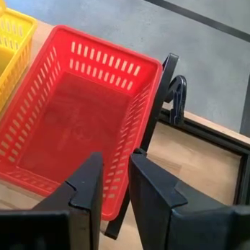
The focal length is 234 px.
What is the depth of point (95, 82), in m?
0.272
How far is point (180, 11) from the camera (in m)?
1.688
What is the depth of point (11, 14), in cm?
22.9
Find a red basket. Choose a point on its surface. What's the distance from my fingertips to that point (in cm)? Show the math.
Where the fingertips would meet: at (116, 160), depth ≈ 10.9 cm
Red basket: at (76, 113), depth ≈ 25.8 cm
Forward = object depth − fingertip depth = 25.8 − 10.9 = 14.9 cm
Right of the fingertips ≈ -2.9 cm
Down from the fingertips ≈ -2.7 cm
Distance = √(forward² + right² + down²) = √(14.9² + (-2.9)² + (-2.7)²) = 15.4 cm
